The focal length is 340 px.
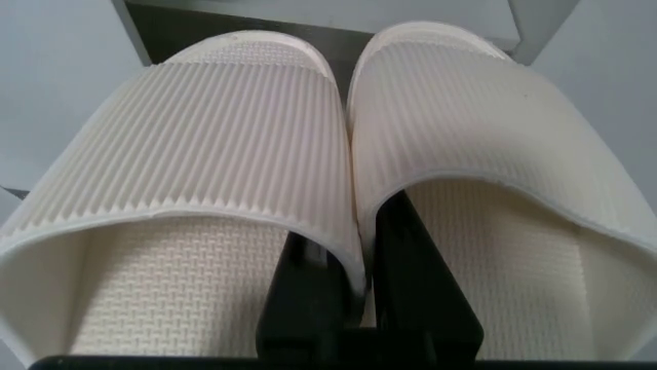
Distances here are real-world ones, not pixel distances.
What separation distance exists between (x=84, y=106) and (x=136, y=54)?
0.09 meters

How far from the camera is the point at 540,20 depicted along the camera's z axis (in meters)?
0.17

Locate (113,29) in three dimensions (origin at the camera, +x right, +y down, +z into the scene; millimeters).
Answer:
(-131, -96, 205)

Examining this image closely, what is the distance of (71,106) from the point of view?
0.27 metres

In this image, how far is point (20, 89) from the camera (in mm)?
258

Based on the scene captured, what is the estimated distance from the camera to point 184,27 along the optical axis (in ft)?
0.66

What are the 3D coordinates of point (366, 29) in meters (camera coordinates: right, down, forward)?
(0.023, -0.085, 0.184)

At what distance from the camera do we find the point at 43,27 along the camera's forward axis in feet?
0.69

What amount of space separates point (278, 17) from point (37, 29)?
0.16 metres

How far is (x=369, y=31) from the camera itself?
185mm

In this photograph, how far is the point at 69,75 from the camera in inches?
9.50

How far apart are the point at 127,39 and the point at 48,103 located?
0.386 feet

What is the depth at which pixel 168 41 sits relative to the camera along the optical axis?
0.689 feet

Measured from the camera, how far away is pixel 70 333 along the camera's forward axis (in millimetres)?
103

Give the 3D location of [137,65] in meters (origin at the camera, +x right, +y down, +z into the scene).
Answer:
(-0.129, -0.081, 0.227)
